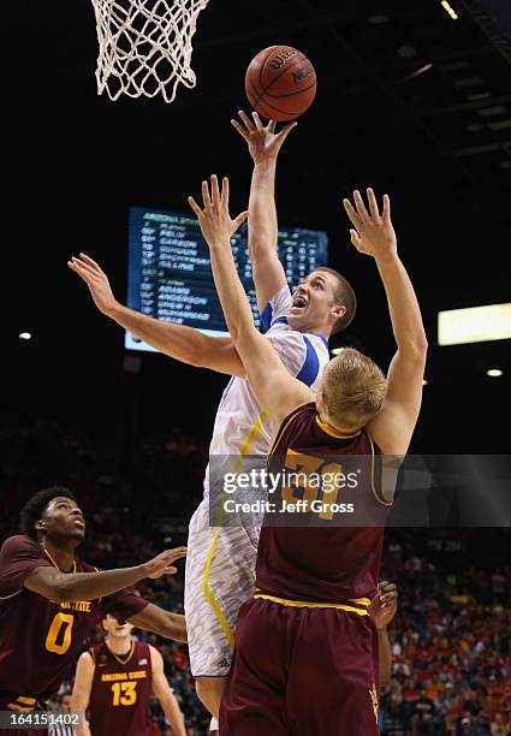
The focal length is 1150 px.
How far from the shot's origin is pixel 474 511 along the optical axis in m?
16.8

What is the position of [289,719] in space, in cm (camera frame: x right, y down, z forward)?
(9, 89, 290)

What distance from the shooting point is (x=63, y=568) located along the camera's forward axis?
201 inches

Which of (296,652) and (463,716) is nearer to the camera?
(296,652)

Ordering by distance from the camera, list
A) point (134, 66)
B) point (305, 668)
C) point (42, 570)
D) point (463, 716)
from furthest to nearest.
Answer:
point (463, 716) > point (134, 66) > point (42, 570) > point (305, 668)

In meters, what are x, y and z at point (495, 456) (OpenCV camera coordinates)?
(3.78, 1.39, 18.08)

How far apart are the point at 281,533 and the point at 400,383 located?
0.52 meters

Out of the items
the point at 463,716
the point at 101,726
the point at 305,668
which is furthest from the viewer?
the point at 463,716

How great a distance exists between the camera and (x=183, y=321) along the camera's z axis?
1127 cm

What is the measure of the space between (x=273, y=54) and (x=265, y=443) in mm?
1777

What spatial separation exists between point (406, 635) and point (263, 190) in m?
10.7

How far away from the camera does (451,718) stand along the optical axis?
12422 mm

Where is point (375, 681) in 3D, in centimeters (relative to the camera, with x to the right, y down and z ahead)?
(32, 83, 306)

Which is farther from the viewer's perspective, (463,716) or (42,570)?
(463,716)

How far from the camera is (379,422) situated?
10.1 feet

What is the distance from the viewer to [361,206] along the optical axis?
324cm

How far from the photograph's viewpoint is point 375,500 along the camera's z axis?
306cm

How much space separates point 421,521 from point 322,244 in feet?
22.0

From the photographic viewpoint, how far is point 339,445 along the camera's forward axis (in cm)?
305

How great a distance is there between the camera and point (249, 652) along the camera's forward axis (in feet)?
9.77

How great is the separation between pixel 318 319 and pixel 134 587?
9389 mm

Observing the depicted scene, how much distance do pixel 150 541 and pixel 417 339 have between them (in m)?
12.0

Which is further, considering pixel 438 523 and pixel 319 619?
pixel 438 523
